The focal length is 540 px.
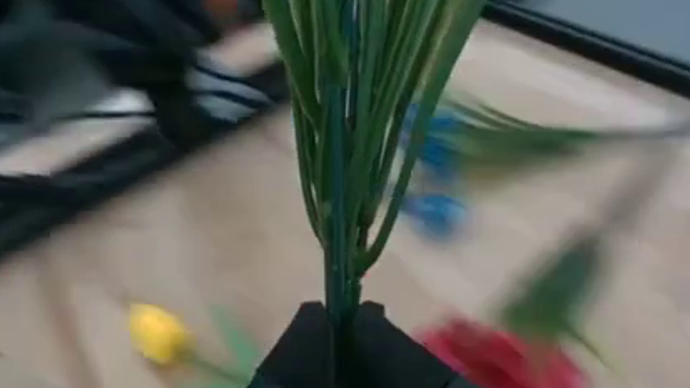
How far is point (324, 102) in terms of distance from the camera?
94 mm

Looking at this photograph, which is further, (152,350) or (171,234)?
(171,234)

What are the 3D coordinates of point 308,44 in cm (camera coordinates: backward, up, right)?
(-9.2, 2.5, -0.6)

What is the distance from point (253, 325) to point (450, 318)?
14.1cm

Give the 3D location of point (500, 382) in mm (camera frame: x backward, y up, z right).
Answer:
(-308, -107, 87)

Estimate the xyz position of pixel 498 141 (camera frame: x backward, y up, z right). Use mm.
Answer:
(-471, 43, 127)

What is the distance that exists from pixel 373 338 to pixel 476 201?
0.38 metres

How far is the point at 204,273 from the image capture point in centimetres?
43.4

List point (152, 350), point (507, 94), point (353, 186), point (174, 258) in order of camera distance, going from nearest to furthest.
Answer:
point (353, 186) → point (152, 350) → point (174, 258) → point (507, 94)

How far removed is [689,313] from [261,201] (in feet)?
1.08

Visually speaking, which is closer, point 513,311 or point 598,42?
point 513,311

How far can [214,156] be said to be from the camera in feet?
1.79

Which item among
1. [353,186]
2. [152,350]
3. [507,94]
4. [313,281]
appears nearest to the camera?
[353,186]

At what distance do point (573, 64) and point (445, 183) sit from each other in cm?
21.8

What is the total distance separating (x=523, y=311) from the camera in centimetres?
36.5

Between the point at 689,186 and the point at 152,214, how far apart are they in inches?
17.55

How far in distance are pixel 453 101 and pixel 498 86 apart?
0.05 metres

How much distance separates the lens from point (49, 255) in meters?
0.47

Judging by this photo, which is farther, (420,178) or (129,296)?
(420,178)

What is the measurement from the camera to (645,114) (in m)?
0.51

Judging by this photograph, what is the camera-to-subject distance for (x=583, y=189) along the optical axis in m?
0.45

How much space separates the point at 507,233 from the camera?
1.393ft

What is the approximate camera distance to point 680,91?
1.683ft
